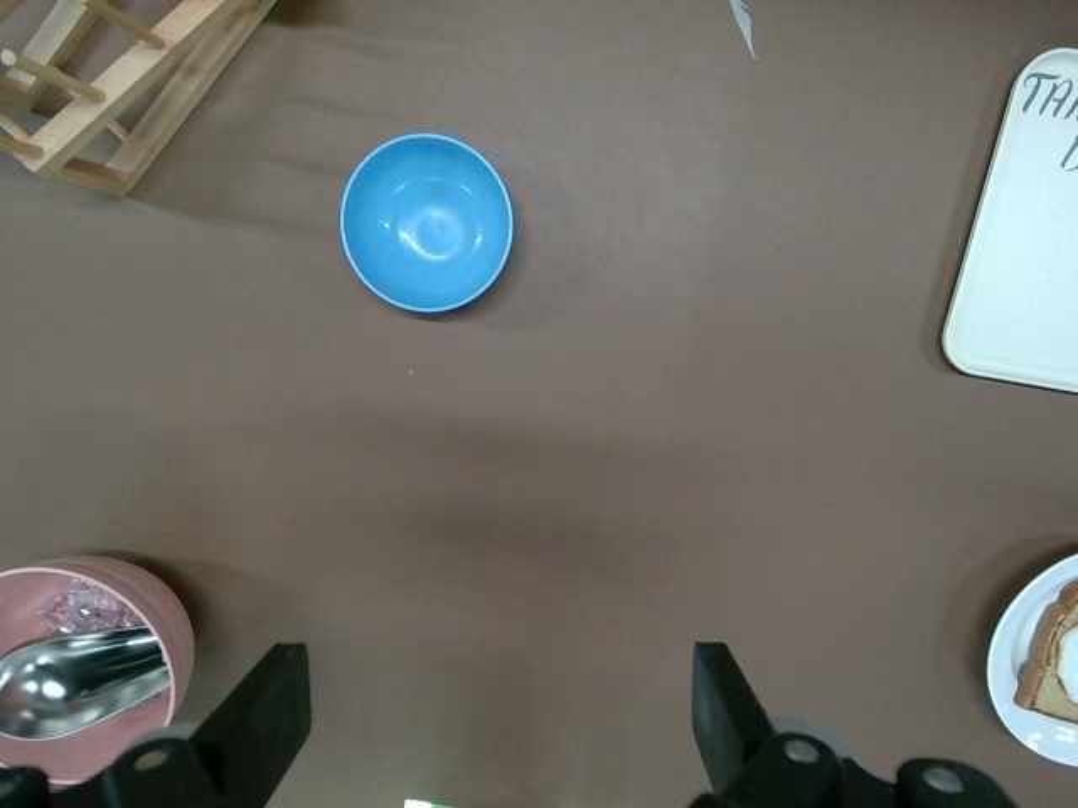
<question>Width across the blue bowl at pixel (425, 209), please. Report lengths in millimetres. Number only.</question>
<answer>132</answer>
